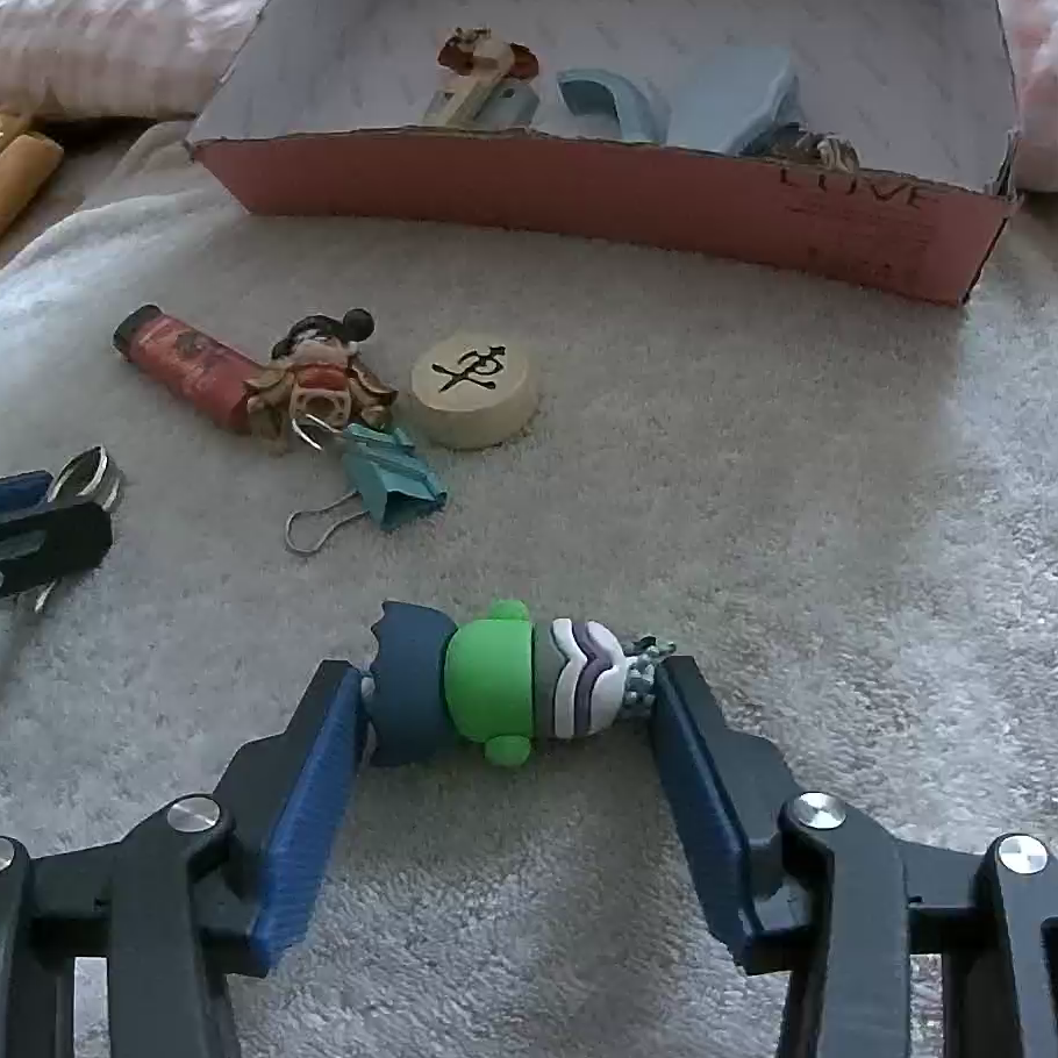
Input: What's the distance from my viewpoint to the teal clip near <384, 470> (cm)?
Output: About 15.6 cm
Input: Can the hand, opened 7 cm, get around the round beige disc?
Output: Yes
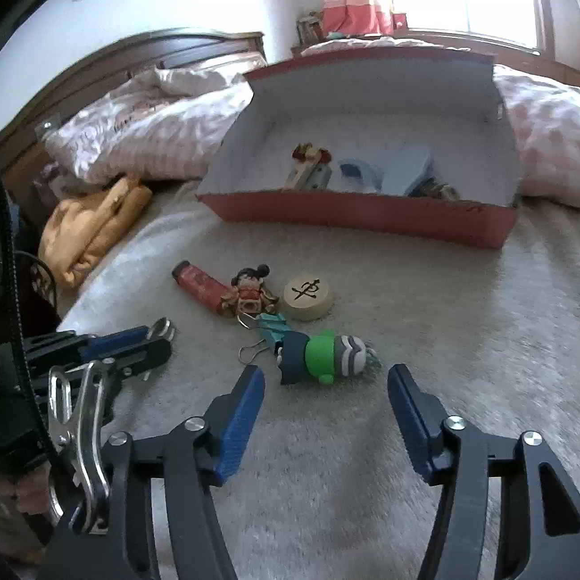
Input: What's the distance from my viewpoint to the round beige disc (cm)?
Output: About 16.6 cm
